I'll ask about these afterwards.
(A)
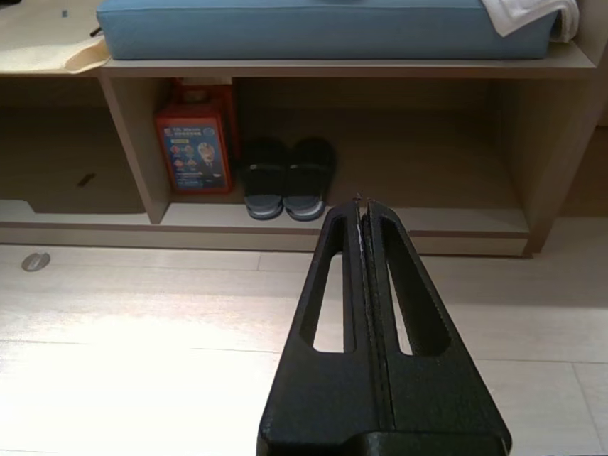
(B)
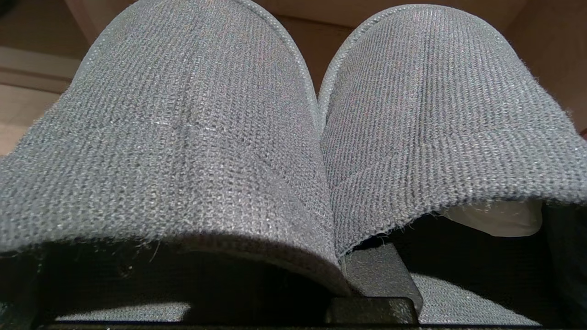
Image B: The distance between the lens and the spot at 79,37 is 83.8 centimeters.
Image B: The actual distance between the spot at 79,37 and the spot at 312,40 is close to 70.6 centimeters.
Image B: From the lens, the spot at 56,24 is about 85.7 centimeters away.
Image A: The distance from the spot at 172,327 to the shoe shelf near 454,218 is 61.8 centimeters.
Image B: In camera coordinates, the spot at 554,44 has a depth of 83.9 centimeters.
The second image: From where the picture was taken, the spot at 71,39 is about 83.3 centimeters away.
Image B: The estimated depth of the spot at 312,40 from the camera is 102.3 centimeters.
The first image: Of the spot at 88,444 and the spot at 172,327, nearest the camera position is the spot at 88,444.
